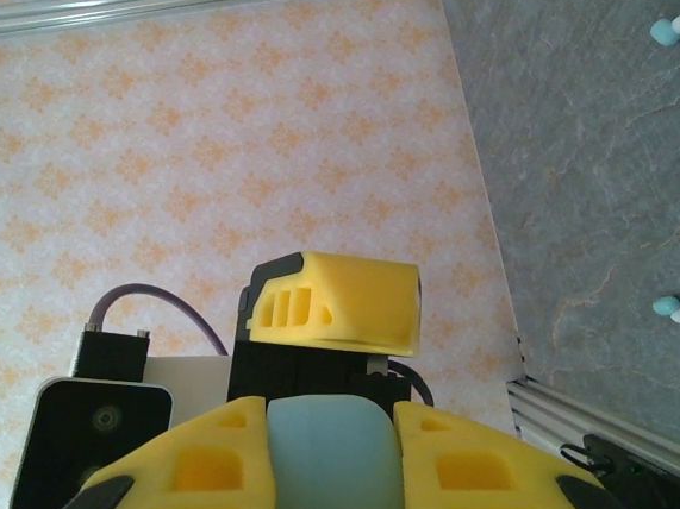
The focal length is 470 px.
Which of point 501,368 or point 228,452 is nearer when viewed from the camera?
point 228,452

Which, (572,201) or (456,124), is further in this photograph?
(456,124)

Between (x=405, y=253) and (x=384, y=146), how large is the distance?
0.183 m

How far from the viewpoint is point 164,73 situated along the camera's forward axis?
0.751m

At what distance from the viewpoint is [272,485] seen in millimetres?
65

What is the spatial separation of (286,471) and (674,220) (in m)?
0.410

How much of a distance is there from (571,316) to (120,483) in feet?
1.872

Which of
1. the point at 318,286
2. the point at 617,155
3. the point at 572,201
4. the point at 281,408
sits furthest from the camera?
the point at 572,201

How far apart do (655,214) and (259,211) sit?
542mm

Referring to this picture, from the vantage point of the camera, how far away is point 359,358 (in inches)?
7.02

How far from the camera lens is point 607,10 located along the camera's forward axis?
387mm

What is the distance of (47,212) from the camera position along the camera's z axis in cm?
72.3

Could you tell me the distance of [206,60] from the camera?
75.9 cm

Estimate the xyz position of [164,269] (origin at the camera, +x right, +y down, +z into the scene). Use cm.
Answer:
(-27.6, 2.3, 73.5)

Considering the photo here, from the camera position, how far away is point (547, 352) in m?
0.619

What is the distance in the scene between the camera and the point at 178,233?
29.11 inches

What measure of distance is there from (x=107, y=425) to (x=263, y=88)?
0.701 metres

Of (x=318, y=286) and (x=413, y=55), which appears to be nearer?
(x=318, y=286)

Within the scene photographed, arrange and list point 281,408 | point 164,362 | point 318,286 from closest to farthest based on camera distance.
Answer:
point 281,408, point 318,286, point 164,362

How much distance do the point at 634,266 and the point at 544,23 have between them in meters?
0.263

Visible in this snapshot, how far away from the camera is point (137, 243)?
0.733m

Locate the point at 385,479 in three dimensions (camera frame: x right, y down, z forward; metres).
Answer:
(0.007, 0.034, 0.070)

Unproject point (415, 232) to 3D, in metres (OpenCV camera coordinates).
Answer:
(0.125, -0.037, 0.775)
